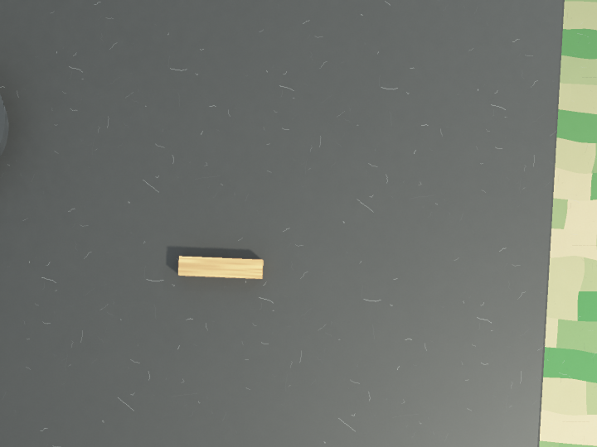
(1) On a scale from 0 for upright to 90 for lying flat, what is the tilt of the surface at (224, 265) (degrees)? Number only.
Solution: 90
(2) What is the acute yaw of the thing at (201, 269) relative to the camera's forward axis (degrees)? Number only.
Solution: 87
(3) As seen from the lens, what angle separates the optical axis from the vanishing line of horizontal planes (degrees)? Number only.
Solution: 84
